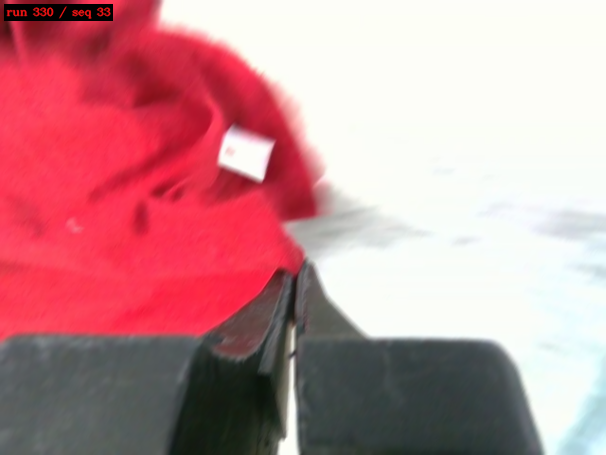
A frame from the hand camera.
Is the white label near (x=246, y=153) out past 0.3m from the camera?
No
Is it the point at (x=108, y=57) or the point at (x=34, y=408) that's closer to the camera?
Of the point at (x=34, y=408) and the point at (x=108, y=57), the one nearer the lens is the point at (x=34, y=408).
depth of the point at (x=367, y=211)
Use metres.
The point at (x=367, y=211) is at a depth of 0.237m.
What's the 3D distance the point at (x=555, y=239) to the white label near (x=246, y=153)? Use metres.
Measured point to point, the point at (x=555, y=239) and the white label near (x=246, y=153) are 0.198m apart.
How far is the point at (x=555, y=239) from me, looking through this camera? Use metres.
The z-distance from the camera to the point at (x=555, y=239) is 0.231m.
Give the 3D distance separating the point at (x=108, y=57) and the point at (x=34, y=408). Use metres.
Between the point at (x=108, y=57) and the point at (x=34, y=408), the distance is 0.239m.
